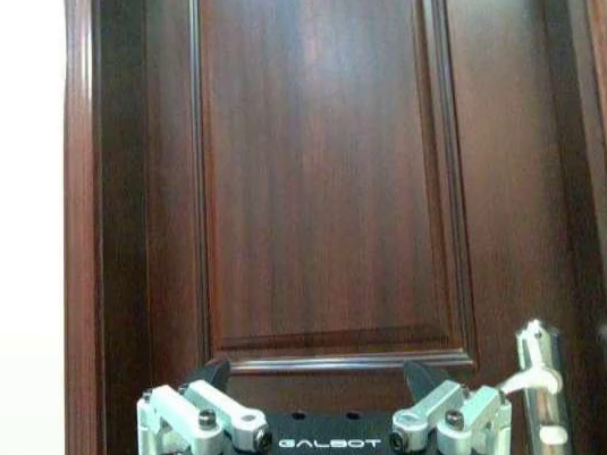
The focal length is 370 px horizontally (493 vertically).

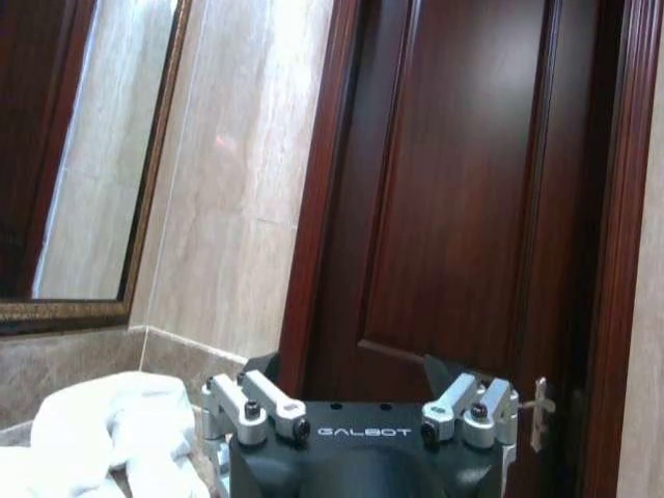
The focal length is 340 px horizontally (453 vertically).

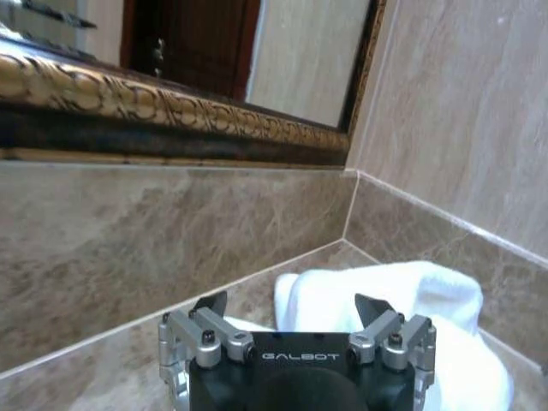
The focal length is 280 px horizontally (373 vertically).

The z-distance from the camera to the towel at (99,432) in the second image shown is 21.8 inches.
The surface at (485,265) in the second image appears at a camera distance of 37.2 inches.
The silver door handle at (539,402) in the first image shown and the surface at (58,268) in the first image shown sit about 29.6 inches from each other.
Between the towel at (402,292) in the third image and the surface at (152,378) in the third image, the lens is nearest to the surface at (152,378) in the third image.
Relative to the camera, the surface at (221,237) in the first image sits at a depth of 25.0 inches.
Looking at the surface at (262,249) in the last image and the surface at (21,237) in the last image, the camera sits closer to the surface at (21,237) in the last image.
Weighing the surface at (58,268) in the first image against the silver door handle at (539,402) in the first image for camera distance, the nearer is the silver door handle at (539,402) in the first image.
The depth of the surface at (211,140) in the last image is 11.0 inches.
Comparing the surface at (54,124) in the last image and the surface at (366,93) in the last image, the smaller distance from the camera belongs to the surface at (54,124) in the last image.
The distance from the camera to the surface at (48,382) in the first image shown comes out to 24.8 inches.
